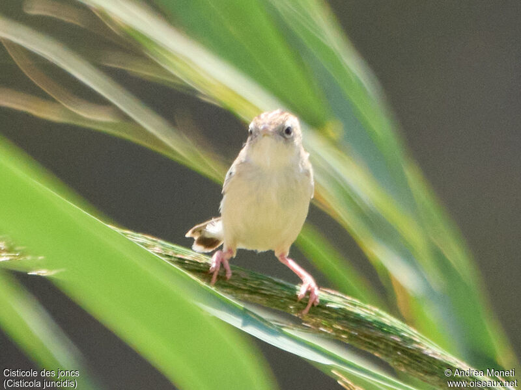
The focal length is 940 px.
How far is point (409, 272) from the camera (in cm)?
29.4
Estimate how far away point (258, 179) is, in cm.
40.4
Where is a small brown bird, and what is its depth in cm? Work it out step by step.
Position in the image: (262, 199)
Edges: (229, 277), (284, 112)
Apparent size = √((284 - 229)² + (277 - 112)²) = 174 px
Real size ≈ 7.6 cm
Depth = focal length · real size / apparent size = 940 · 7.6 / 174 = 41.1 cm
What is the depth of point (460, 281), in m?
0.295
